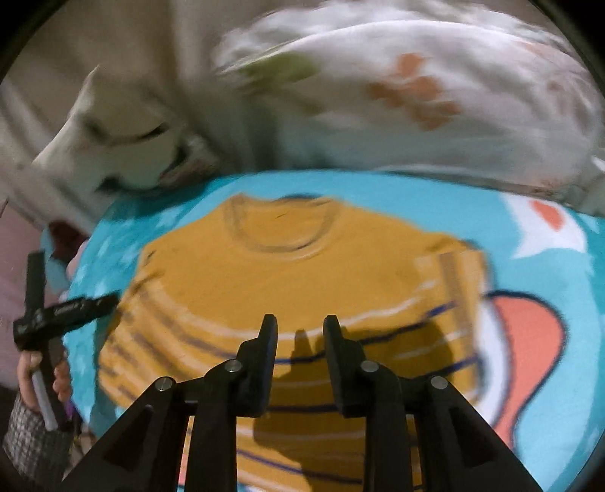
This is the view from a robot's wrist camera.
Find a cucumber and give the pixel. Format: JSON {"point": null}
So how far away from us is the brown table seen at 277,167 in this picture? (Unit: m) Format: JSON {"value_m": null}
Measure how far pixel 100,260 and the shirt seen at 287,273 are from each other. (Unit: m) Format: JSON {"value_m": 0.456}
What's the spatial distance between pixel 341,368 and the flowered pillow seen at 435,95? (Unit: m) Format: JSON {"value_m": 0.205}
